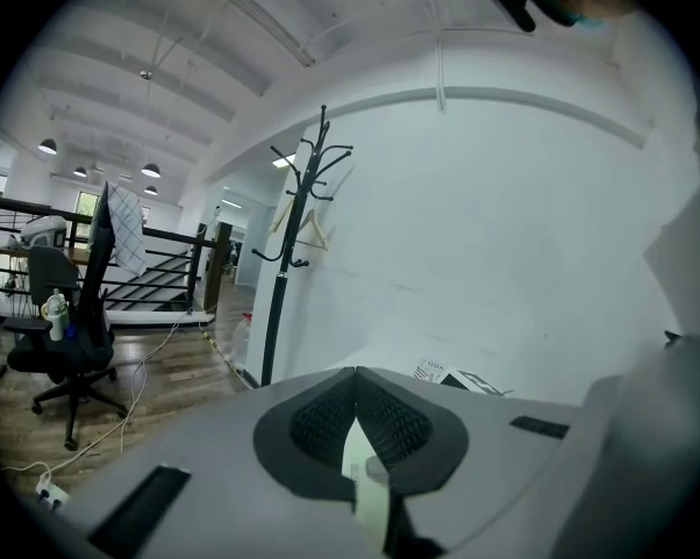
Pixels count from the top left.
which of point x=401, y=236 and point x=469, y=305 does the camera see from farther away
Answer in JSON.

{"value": "point x=401, y=236"}

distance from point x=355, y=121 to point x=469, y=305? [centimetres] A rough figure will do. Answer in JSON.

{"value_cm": 126}

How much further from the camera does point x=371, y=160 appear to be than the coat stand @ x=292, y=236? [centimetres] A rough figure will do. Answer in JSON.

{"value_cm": 11}

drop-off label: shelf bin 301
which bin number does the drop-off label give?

bin 301

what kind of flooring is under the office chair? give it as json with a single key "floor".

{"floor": "wood planks"}

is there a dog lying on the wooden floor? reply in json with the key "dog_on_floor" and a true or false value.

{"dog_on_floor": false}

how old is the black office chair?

i can't tell the chair's age from a photo.

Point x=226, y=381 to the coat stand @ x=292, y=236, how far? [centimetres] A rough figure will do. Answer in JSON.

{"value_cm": 131}

